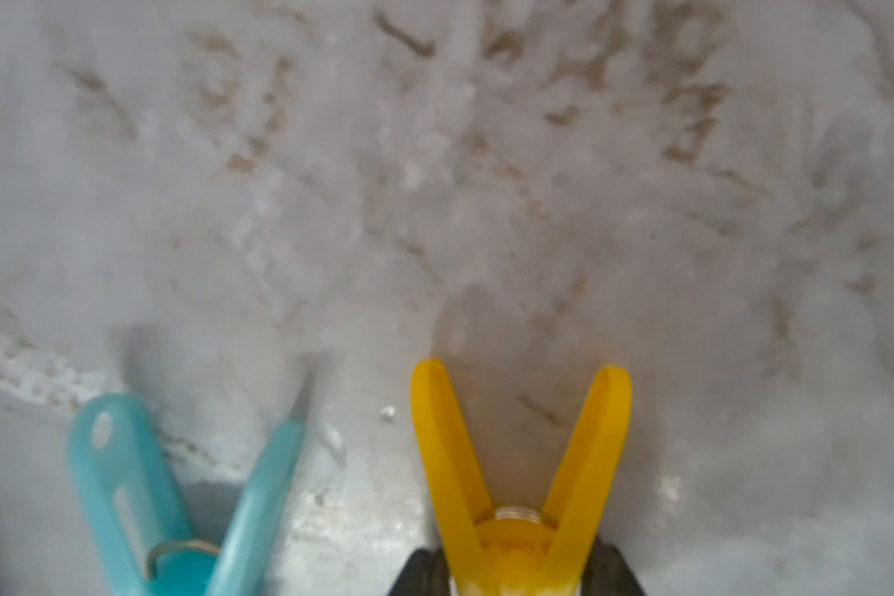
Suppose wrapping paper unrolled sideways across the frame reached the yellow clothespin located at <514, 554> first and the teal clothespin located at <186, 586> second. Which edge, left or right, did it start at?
Right
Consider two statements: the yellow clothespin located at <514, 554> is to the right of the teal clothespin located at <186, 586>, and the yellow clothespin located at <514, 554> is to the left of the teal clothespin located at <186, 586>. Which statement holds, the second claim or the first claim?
The first claim
